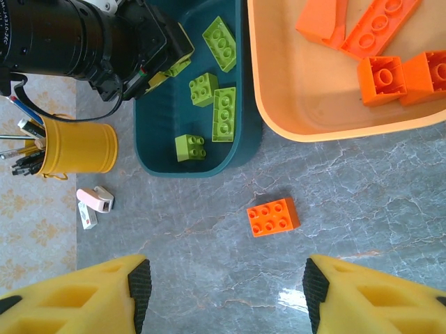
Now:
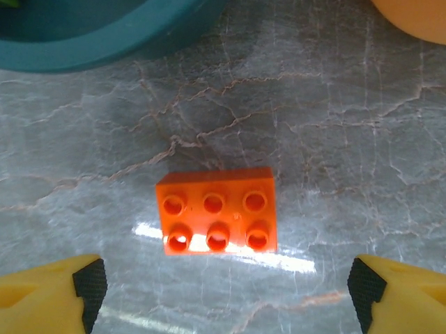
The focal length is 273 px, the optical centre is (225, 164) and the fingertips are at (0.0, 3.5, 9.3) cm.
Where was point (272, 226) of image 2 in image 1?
[288, 218]
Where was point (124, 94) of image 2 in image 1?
[236, 179]
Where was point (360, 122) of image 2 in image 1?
[322, 170]
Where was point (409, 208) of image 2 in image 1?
[358, 205]
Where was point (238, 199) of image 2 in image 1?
[273, 209]
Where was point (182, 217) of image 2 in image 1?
[256, 219]
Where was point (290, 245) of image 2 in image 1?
[310, 233]
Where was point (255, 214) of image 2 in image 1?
[279, 213]
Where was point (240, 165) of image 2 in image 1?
[280, 198]
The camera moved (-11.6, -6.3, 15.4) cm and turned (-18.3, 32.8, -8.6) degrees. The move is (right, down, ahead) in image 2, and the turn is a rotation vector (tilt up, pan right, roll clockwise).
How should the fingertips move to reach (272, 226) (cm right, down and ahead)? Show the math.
Match in image 1: (288, 218)
Lens distortion: small
With the camera's turn undone = (288, 218) rotated by (18.3, -32.8, 8.6) degrees = (124, 125)
Shift in x = 124 - 272 = -148 px
Pixels from centre = 124 - 225 = -101 px
Depth = (focal length × move right - pixels from centre × move ahead) / shift = (273 × (-11.6) - (-101) × 15.4) / (-148) = (-3166.8 - (-1555.4)) / (-148) = -1611.4 / (-148) = 10.9 cm
Right of the camera = (x - centre x) × depth / focal length = (272 - 225) × 10.9 / 273 = 1.9 cm
Down from the camera = (y - centre y) × depth / focal length = (226 - 164) × 10.9 / 273 = 2.5 cm
Offset = (right, down, depth) - fingertips = (1.9, 2.5, 10.9) - (0.0, 3.5, 9.3) = (1.9, -1.0, 1.6) cm
Would closing now pinch that exact spot? no
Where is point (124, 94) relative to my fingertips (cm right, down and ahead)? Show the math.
Match in image 1: (236, 179)
Lens distortion: small
With the camera's turn undone = (236, 179) rotated by (18.3, -32.8, 8.6) degrees = (65, 71)
Shift in x = 65 - 124 = -59 px
Pixels from centre = 65 - 225 = -160 px
Depth = (focal length × move right - pixels from centre × move ahead) / shift = (273 × (-11.6) - (-160) × 15.4) / (-59) = (-3166.8 - (-2464)) / (-59) = -702.8 / (-59) = 11.9 cm
Right of the camera = (x - centre x) × depth / focal length = (124 - 225) × 11.9 / 273 = -4.4 cm
Down from the camera = (y - centre y) × depth / focal length = (94 - 164) × 11.9 / 273 = -3.1 cm
Offset = (right, down, depth) - fingertips = (-4.4, -3.1, 11.9) - (0.0, 3.5, 9.3) = (-4.4, -6.6, 2.6) cm
Would closing now pinch that exact spot? no
